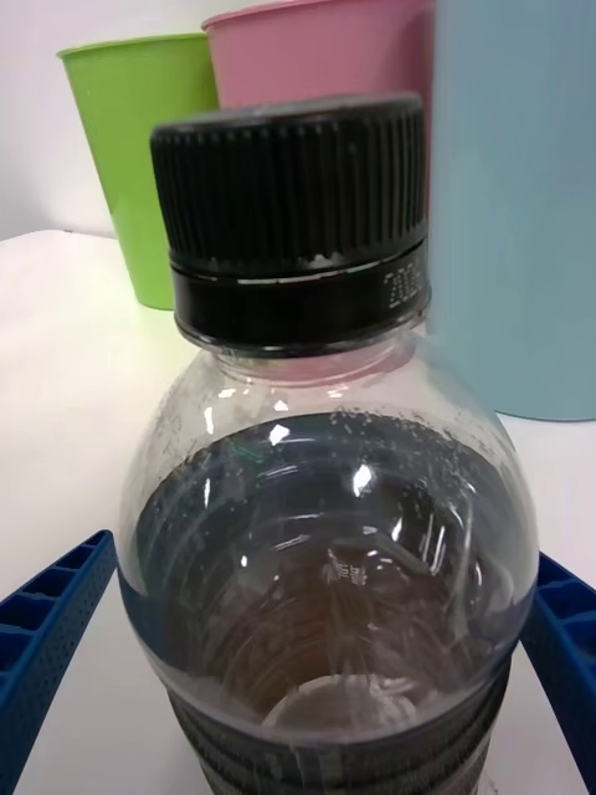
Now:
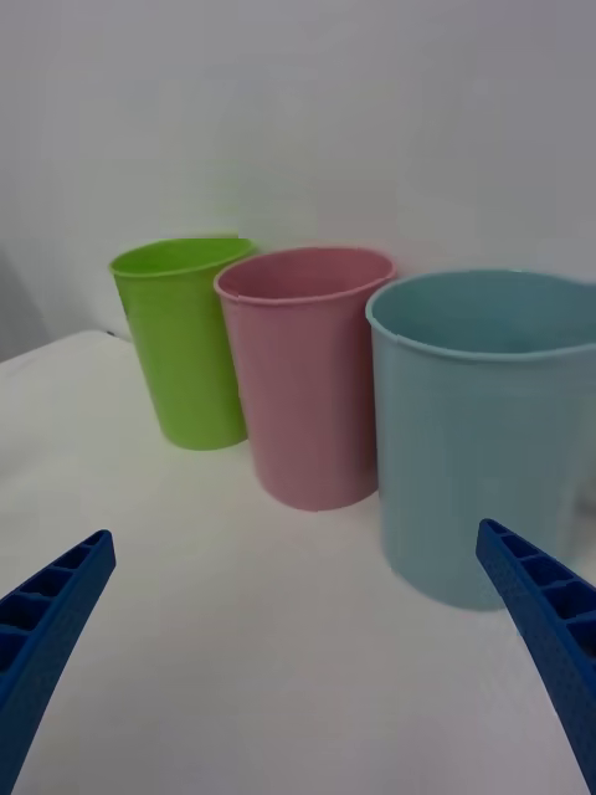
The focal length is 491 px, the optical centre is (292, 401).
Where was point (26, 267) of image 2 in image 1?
out of view
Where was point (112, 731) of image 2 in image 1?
hidden
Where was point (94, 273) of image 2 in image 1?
[44, 156]
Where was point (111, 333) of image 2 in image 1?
[68, 230]
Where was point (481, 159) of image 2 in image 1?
out of view
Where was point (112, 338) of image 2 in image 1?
[70, 235]
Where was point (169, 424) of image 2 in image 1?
[145, 281]
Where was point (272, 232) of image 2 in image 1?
hidden
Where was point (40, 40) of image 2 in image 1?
out of view
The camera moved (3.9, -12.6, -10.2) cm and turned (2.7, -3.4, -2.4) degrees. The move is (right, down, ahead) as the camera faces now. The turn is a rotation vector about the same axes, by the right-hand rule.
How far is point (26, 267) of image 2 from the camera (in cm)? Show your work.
Match in image 1: out of view, so can't triangulate
Depth by eye ≈ 107.2 cm
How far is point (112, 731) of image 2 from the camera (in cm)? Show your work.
Match in image 1: hidden, so can't triangulate
Depth by eye ≈ 32.1 cm
